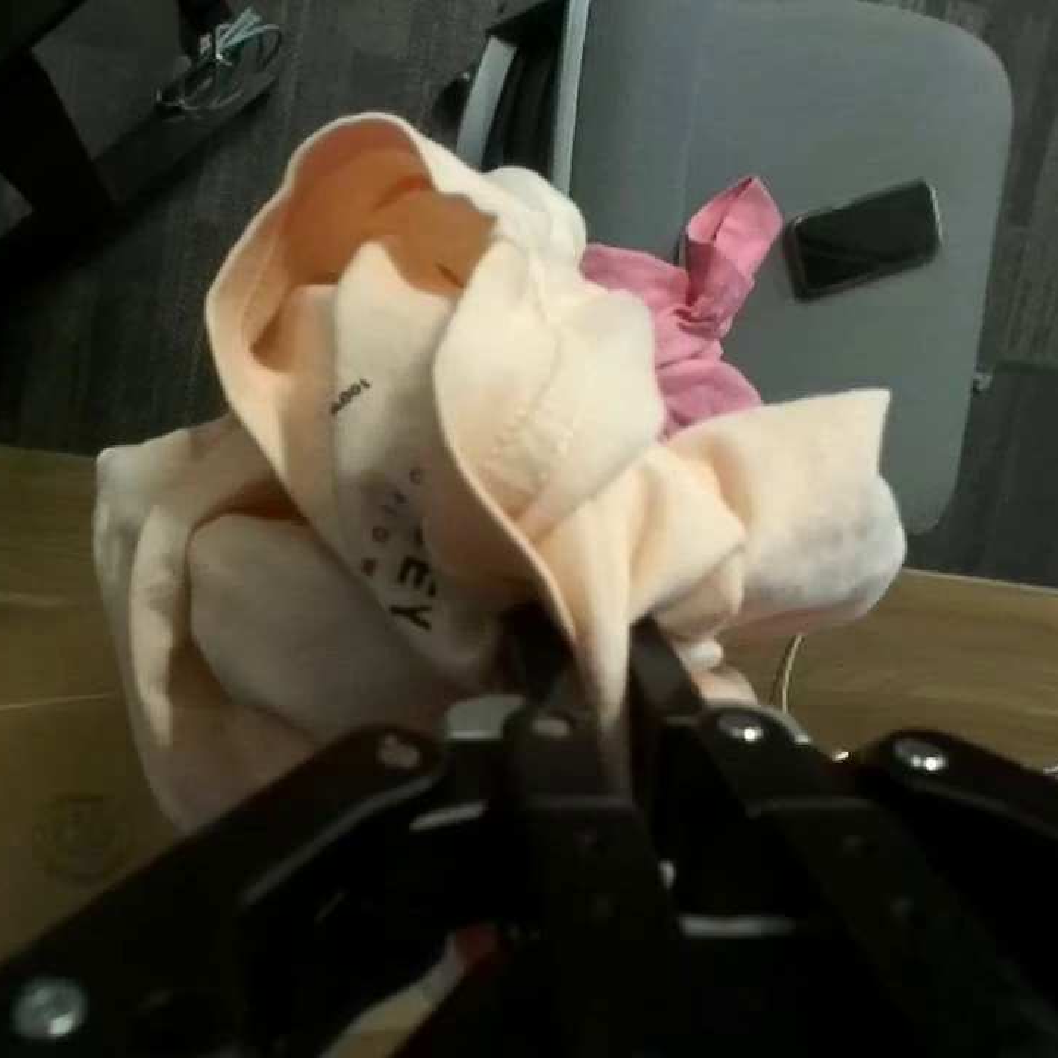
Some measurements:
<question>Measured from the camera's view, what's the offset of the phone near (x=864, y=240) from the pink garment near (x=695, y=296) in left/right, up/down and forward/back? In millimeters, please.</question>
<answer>315 millimeters to the right / 173 millimeters up / 537 millimeters forward</answer>
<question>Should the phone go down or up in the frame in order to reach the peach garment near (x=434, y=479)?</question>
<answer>down</answer>
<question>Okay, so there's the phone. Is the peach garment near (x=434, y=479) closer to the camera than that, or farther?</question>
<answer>closer</answer>
